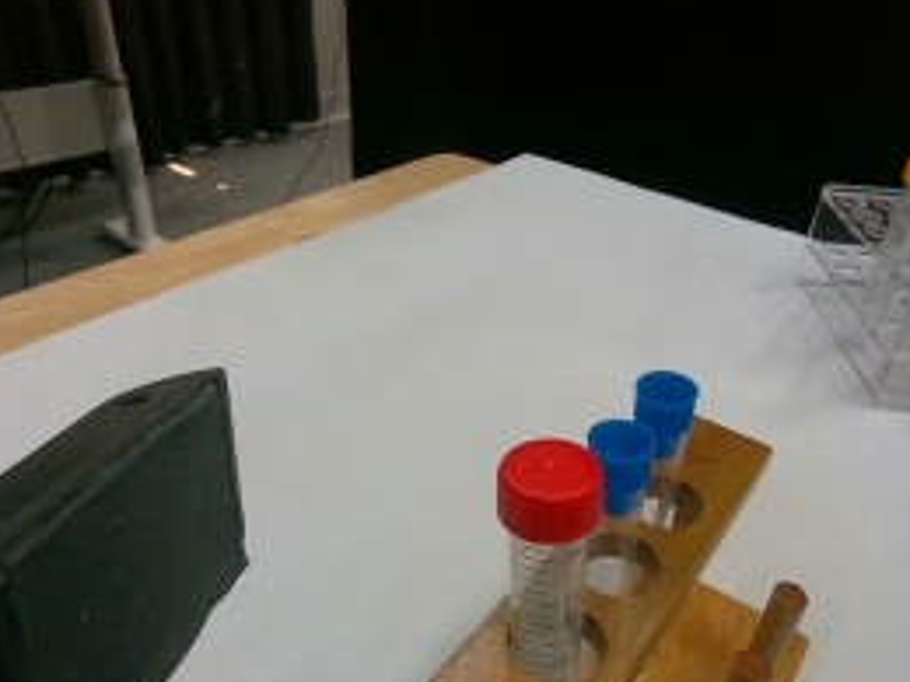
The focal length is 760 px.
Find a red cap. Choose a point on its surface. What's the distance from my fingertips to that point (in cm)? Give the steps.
Where the fingertips would meet: at (603, 422), depth ≈ 11.4 cm
Red cap: at (551, 466), depth ≈ 15.2 cm
Ahead = object depth - fingertip depth = 15.2 - 11.4 = 3.8 cm
Right of the fingertips ≈ -0.7 cm
Down from the fingertips ≈ 1.1 cm
Total distance = √(ahead² + right² + down²) = √(3.8² + (-0.7)² + 1.1²) = 4.0 cm
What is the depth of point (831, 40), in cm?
108.4
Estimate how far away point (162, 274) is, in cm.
51.4
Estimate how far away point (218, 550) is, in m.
0.085
